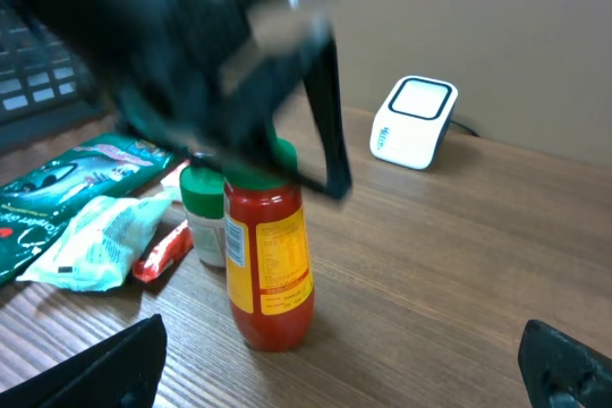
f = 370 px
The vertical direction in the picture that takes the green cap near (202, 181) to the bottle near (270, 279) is down.
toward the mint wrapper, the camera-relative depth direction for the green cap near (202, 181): farther
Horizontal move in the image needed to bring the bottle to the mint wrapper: left.
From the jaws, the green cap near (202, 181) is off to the left as seen in the photo.
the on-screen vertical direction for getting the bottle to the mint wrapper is up
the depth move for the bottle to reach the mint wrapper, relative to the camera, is farther
